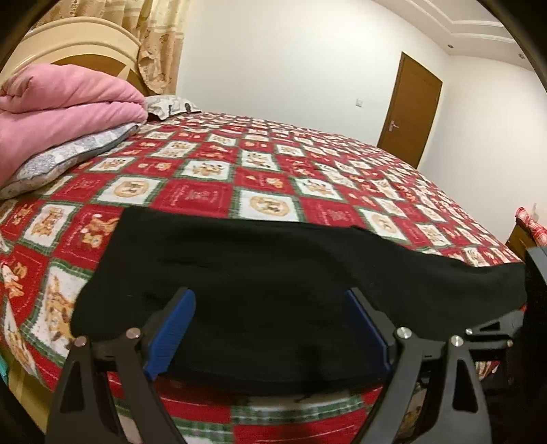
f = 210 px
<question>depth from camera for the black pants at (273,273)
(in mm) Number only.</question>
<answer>160</answer>
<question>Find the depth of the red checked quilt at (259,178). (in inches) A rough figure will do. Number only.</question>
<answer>14</answer>
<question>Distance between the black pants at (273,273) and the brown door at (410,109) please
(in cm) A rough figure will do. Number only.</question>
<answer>320</answer>
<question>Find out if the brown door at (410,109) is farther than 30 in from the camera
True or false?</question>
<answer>True.</answer>
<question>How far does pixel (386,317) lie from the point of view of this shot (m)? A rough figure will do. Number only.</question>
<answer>0.08</answer>
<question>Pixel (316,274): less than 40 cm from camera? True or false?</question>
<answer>True.</answer>
